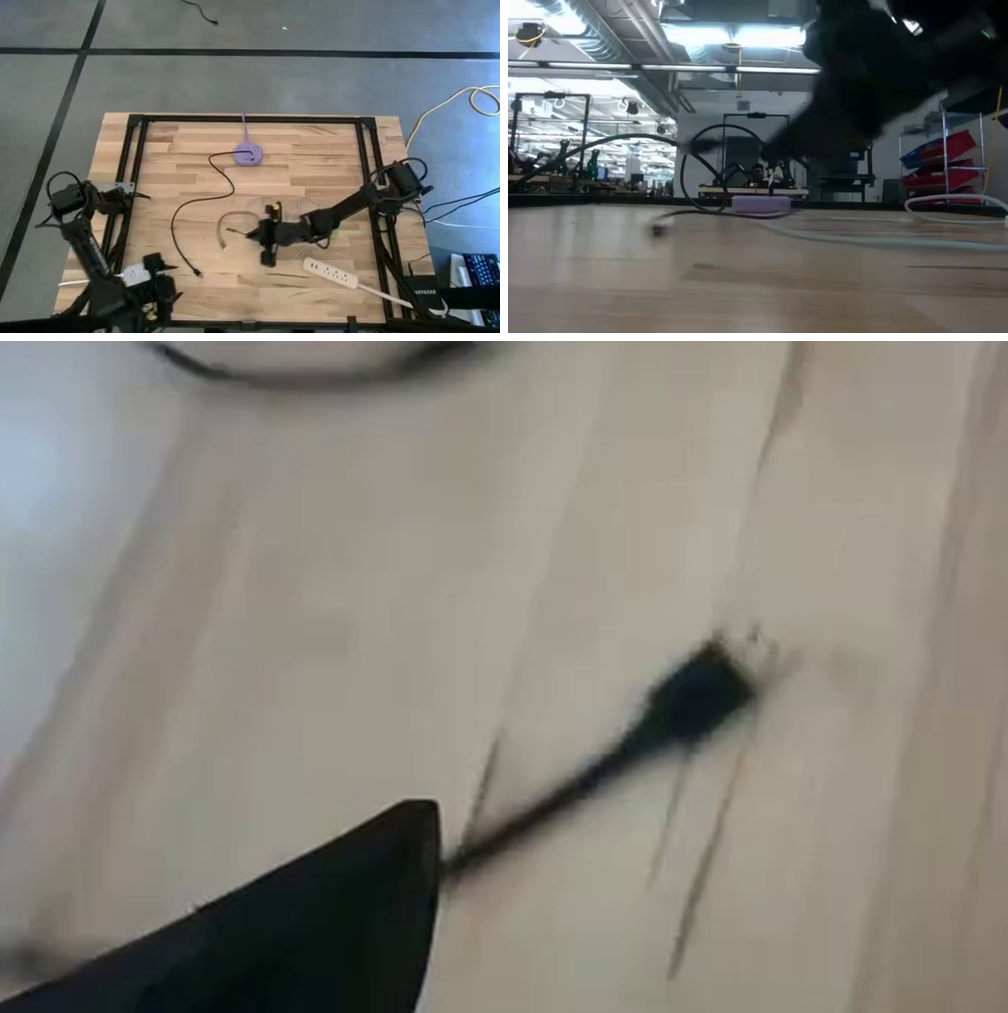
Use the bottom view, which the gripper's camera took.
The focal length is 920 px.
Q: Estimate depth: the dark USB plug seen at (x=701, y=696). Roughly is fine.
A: The camera is 0.22 m from the dark USB plug seen at (x=701, y=696).
